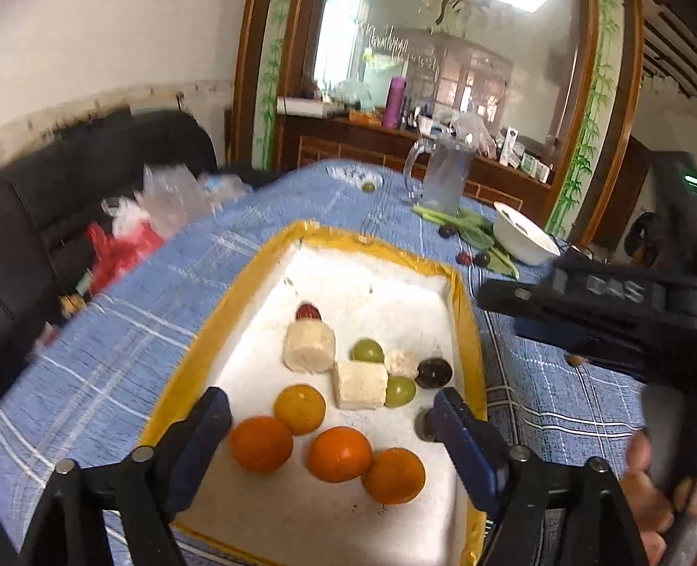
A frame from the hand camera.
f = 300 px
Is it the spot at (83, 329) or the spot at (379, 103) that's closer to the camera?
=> the spot at (83, 329)
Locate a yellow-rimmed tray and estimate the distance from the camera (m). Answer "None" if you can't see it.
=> (235, 316), 0.217 meters
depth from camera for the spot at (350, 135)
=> 1.133 meters
